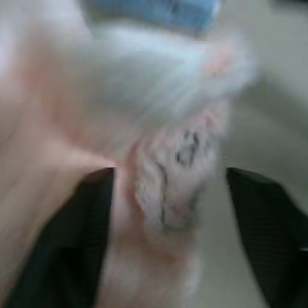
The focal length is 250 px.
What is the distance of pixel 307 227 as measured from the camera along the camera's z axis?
0.223ft

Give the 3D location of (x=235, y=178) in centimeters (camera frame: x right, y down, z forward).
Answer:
(3.2, 1.0, 10.0)

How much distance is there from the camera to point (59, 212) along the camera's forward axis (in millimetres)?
69

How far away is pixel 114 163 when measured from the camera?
0.354 feet

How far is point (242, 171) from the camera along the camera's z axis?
0.098 meters

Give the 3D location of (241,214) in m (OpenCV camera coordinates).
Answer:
(0.032, 0.022, 0.092)

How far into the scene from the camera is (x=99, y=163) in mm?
107

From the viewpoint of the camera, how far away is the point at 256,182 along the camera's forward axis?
0.084 metres

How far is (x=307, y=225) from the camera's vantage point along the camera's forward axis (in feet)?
0.224

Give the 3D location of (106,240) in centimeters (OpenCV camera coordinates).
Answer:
(-1.6, 2.9, 8.5)

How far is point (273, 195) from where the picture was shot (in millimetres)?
77

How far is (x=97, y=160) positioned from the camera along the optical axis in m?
0.108
